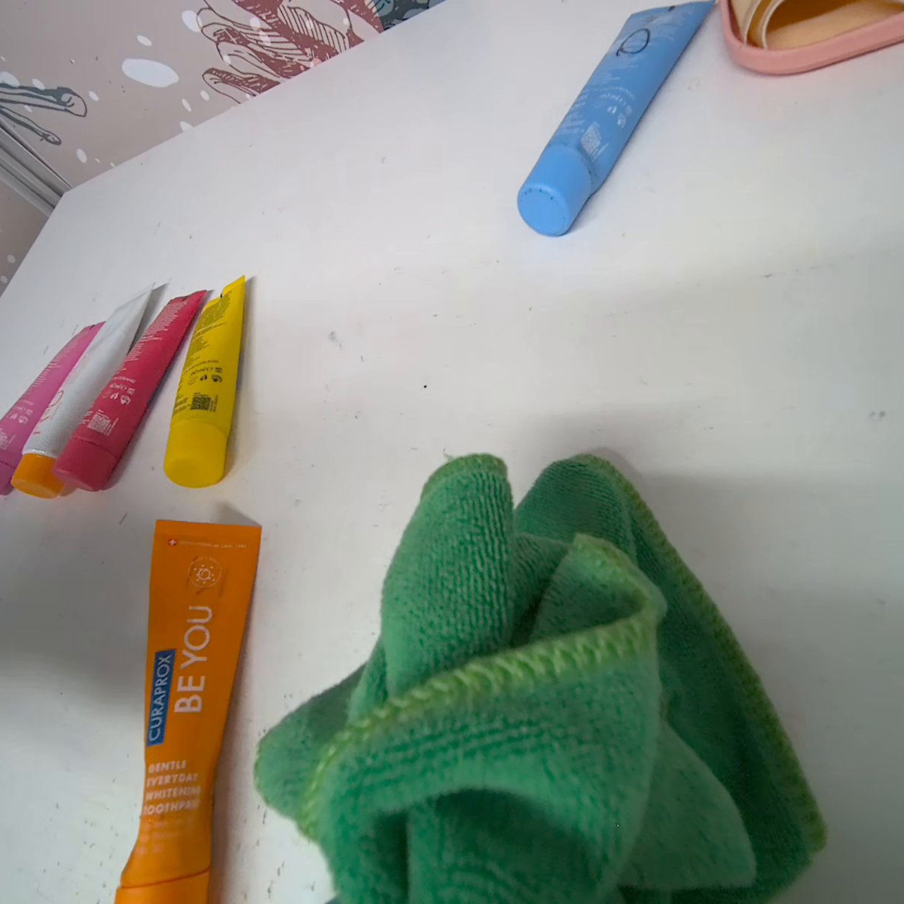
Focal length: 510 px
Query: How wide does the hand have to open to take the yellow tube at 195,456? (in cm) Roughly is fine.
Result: 3 cm
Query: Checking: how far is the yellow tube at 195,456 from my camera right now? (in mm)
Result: 236 mm
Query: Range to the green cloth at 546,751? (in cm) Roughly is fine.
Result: 6 cm
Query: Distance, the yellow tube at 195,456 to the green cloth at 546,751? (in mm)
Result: 219 mm
